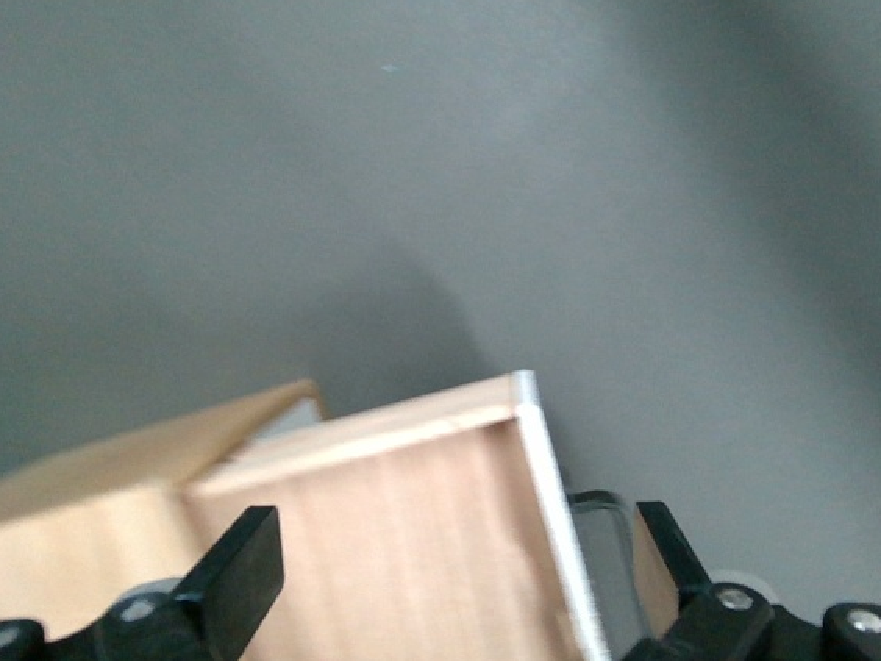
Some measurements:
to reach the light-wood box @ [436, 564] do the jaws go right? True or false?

False

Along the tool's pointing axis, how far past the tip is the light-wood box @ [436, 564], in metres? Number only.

0.222

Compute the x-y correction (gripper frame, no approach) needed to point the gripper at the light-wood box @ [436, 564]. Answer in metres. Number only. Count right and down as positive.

-0.031, 0.122

